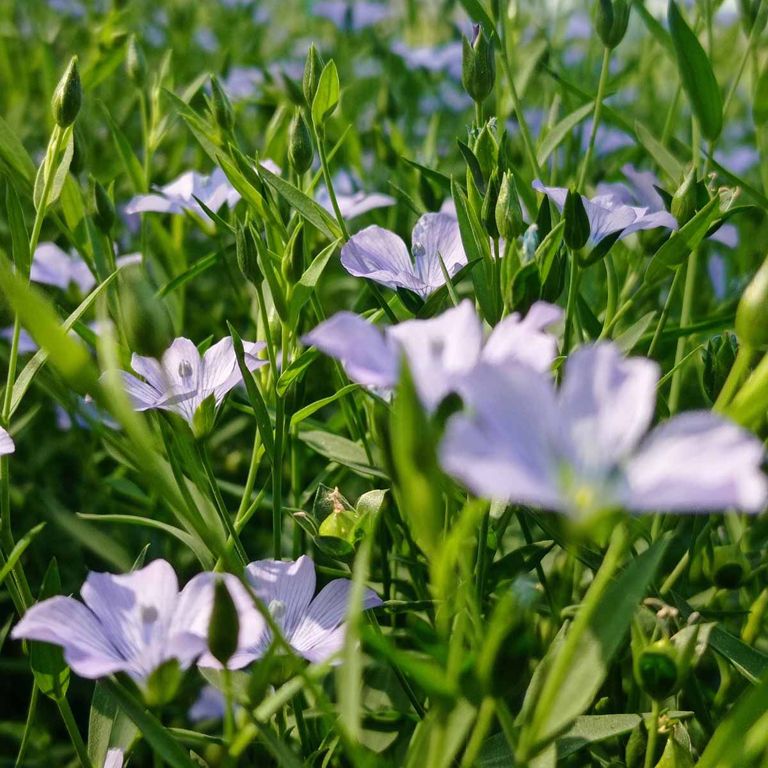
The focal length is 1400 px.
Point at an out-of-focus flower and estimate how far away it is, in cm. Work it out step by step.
Location: (437, 348)
Edge pixels: (306, 343), (554, 341)
Apparent size = sqrt((554 - 306)**2 + (343 - 341)**2) = 248 px
Physical size ~ 2.4 cm
Depth = focal length * physical size / apparent size = 1400 * 2.4 / 248 = 13.5 cm
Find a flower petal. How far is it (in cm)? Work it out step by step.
Location: (505, 436)
Edge pixels: (496, 365), (514, 500)
Apparent size = sqrt((514 - 496)**2 + (500 - 365)**2) = 136 px
Physical size ~ 1.2 cm
Depth = focal length * physical size / apparent size = 1400 * 1.2 / 136 = 12.4 cm
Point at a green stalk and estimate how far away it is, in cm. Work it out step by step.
Location: (573, 640)
Edge pixels: (518, 760), (626, 527)
Apparent size = sqrt((626 - 518)**2 + (760 - 527)**2) = 257 px
Physical size ~ 2.3 cm
Depth = focal length * physical size / apparent size = 1400 * 2.3 / 257 = 12.5 cm
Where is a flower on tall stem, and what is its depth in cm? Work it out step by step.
Location: (119, 624)
Edge pixels: (13, 629), (189, 619)
Apparent size = sqrt((189 - 13)**2 + (629 - 619)**2) = 176 px
Physical size ~ 1.9 cm
Depth = focal length * physical size / apparent size = 1400 * 1.9 / 176 = 15.1 cm
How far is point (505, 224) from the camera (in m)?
0.176
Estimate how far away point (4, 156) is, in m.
0.205
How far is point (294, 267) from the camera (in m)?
0.185
